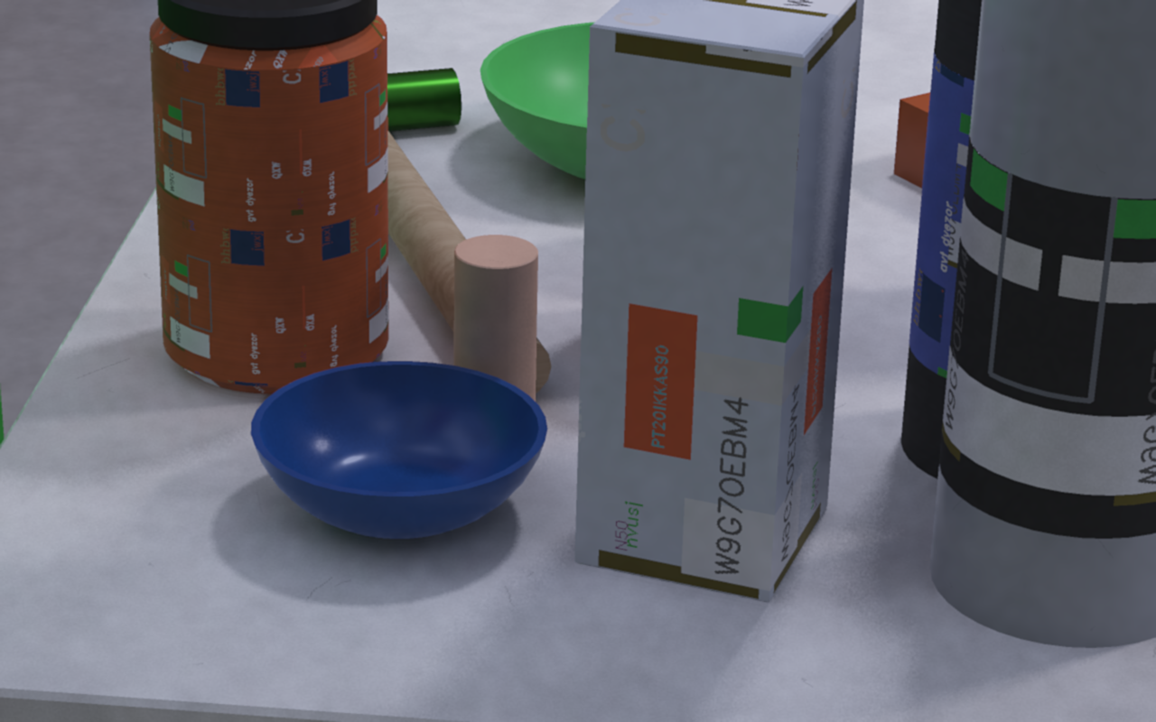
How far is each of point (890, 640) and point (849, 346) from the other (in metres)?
0.218

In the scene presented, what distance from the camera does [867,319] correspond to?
1111 millimetres

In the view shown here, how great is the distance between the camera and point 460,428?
3.243ft

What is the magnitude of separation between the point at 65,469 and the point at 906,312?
1.132 ft

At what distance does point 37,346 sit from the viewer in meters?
2.889

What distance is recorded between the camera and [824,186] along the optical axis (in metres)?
0.882

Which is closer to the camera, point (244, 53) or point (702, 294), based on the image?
point (702, 294)

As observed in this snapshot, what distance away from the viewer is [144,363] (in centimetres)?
106.0

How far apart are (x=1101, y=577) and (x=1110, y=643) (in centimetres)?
2.6

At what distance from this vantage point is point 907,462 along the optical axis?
1.002 m

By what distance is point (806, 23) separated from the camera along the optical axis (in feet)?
2.802

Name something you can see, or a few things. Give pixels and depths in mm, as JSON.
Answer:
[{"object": "box", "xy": [713, 284], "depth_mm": 870}, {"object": "cylinder", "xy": [497, 308], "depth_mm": 982}]

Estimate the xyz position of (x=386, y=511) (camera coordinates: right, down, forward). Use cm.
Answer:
(-6.2, 4.9, 91.0)

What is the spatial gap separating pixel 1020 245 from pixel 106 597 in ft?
1.027

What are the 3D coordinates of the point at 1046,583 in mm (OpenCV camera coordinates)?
(148, 70, 883)

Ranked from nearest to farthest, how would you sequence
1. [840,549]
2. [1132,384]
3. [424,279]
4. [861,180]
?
[1132,384] → [840,549] → [424,279] → [861,180]

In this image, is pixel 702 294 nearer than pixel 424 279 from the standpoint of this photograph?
Yes

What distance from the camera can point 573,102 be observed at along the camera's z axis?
1288 mm
